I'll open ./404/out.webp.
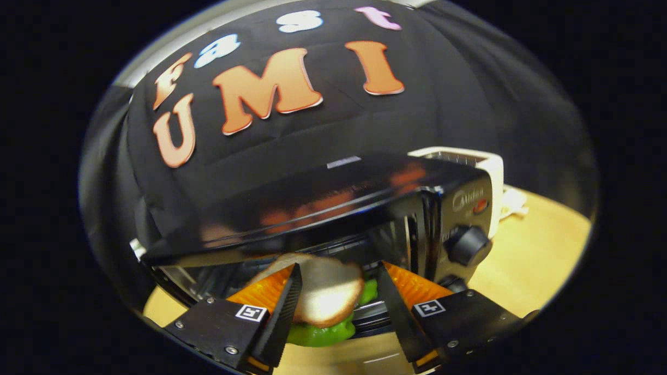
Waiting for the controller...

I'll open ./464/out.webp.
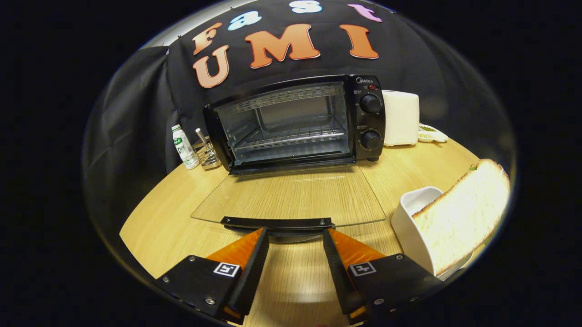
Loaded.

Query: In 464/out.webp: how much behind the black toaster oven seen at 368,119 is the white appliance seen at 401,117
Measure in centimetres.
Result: 4.2
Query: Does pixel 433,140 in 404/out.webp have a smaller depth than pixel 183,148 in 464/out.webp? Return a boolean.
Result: false
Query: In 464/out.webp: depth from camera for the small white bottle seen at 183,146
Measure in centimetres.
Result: 38.7
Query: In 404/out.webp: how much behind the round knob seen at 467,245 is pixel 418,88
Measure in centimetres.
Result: 41.6
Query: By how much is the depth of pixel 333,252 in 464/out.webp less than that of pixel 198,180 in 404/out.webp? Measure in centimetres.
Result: 41.6
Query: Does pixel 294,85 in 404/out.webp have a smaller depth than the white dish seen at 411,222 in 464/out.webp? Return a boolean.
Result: false
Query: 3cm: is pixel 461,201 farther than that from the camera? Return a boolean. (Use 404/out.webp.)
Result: true
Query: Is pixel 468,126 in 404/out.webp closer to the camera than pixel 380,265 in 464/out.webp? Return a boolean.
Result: false
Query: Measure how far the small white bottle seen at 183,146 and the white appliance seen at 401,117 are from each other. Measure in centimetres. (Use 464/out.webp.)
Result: 62.1
